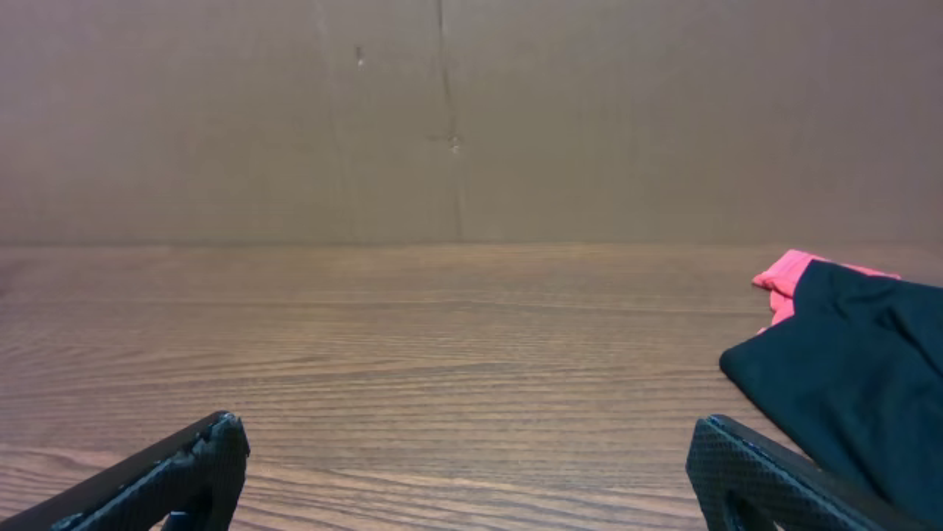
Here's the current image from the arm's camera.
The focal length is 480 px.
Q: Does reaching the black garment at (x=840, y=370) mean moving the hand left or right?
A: right
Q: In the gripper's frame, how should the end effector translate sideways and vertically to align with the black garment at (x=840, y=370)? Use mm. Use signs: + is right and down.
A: (267, 140)
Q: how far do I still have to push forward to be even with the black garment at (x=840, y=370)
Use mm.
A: 208
